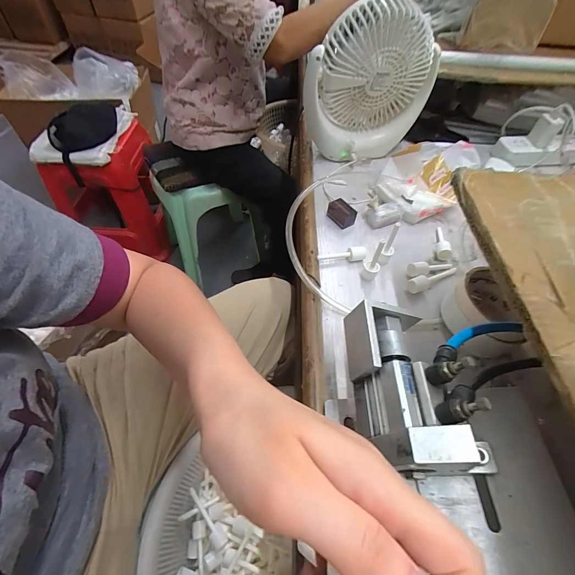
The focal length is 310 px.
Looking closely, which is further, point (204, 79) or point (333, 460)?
point (204, 79)

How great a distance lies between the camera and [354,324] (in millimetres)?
273

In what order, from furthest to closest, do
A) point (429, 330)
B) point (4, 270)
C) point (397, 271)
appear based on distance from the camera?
1. point (397, 271)
2. point (429, 330)
3. point (4, 270)

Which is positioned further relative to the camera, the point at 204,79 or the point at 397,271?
the point at 204,79

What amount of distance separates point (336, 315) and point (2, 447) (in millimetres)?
300

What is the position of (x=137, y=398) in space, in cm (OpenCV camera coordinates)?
(-19.0, 14.1, 39.5)

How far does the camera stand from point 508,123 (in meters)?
0.586

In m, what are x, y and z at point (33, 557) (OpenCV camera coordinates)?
(-0.203, 0.216, 0.248)

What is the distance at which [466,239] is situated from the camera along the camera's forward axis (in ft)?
1.438

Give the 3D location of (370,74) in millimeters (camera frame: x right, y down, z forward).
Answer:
(120, -308, 449)

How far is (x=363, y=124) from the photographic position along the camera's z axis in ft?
1.745

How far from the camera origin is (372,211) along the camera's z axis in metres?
0.443

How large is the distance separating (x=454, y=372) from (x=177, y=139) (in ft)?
2.971

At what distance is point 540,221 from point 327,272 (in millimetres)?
221

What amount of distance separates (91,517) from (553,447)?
44.6 centimetres

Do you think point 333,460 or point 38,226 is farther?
point 38,226

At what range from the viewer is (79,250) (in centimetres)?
22.9

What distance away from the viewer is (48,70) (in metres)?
1.268

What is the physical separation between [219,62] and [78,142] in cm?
55.6

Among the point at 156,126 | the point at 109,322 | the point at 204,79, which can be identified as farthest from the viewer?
the point at 156,126

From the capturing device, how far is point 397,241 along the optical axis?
1.437 ft

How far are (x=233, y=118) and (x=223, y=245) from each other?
0.771 meters

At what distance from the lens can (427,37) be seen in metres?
0.422
